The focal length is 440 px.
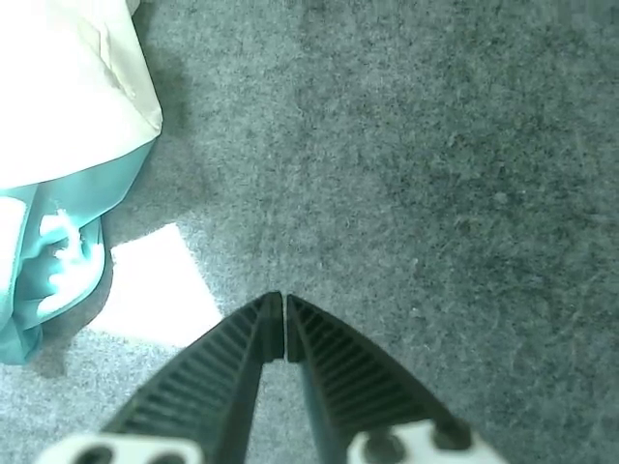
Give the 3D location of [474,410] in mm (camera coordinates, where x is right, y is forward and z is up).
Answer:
(96, 252, -102)

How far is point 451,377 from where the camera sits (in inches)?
9.93

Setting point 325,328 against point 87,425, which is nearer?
point 325,328

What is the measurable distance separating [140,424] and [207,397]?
13mm

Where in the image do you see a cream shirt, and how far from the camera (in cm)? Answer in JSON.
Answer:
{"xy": [58, 86], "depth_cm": 18.5}

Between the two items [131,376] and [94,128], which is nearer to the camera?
[94,128]

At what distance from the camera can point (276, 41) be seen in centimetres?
25.1

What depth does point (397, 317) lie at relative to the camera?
25.3cm

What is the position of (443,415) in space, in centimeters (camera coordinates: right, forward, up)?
(2.6, 8.3, -3.5)

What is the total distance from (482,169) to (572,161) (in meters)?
0.05

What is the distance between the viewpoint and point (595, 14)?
0.794ft

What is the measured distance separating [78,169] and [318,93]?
5.24 inches

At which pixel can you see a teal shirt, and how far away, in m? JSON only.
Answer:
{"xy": [40, 252], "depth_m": 0.240}

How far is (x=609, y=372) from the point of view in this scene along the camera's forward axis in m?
0.25

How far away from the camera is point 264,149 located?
0.830ft

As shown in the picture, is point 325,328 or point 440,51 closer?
point 325,328

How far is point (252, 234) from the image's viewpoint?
0.838ft

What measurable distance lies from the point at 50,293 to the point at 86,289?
0.059 ft

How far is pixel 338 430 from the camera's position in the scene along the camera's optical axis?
8.0 cm
